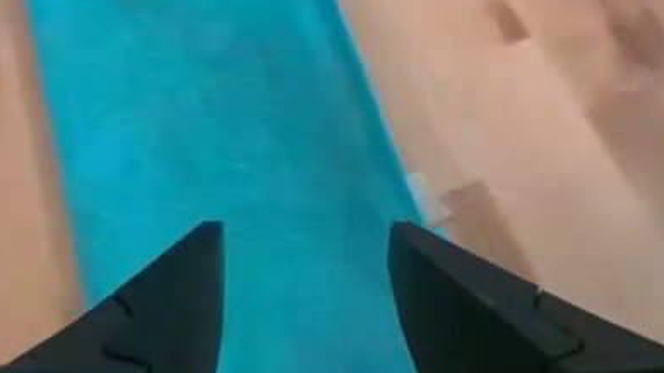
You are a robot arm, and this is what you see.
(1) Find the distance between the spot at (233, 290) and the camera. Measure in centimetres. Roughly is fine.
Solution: ~22 centimeters
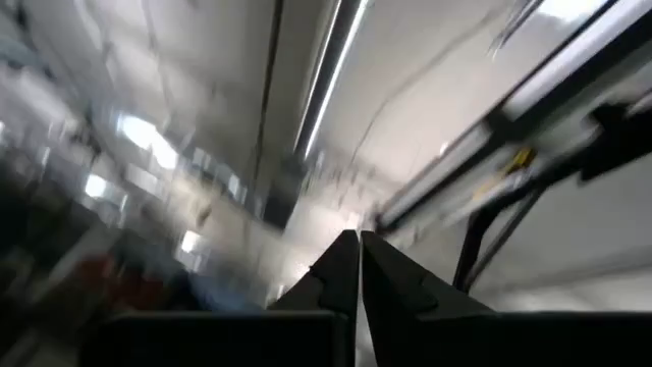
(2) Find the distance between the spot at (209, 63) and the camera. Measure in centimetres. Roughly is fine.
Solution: ~220 centimeters
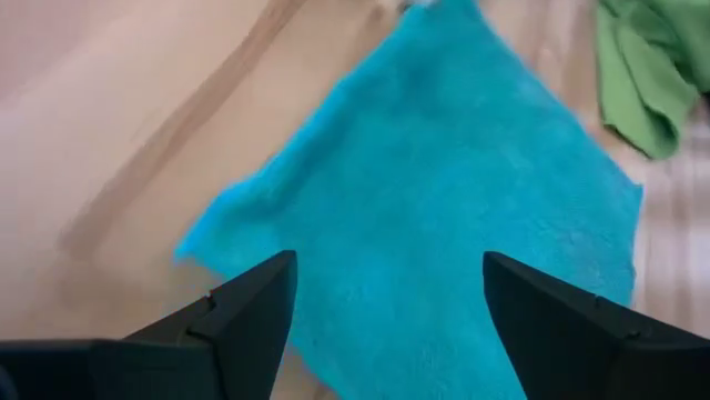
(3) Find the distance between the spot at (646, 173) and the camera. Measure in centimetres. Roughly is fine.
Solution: ~36 centimeters
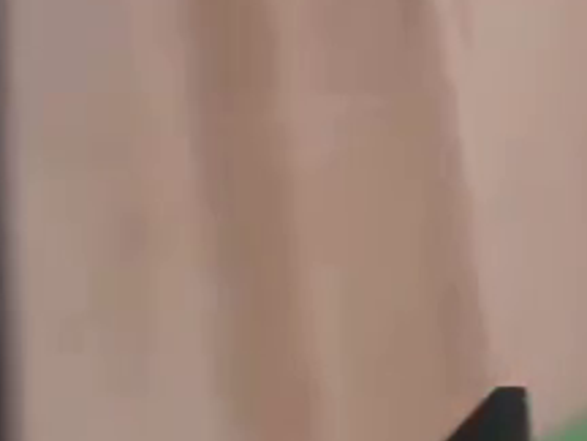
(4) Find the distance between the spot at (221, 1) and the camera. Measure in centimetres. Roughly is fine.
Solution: ~24 centimeters
